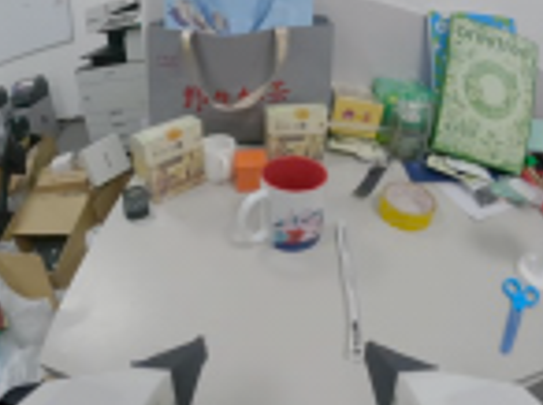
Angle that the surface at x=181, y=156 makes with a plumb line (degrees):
0
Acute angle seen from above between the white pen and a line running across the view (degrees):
87
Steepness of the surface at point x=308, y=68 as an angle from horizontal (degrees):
89
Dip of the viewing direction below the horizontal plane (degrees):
38
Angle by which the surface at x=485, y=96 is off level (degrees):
67
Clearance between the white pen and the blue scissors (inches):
6.7
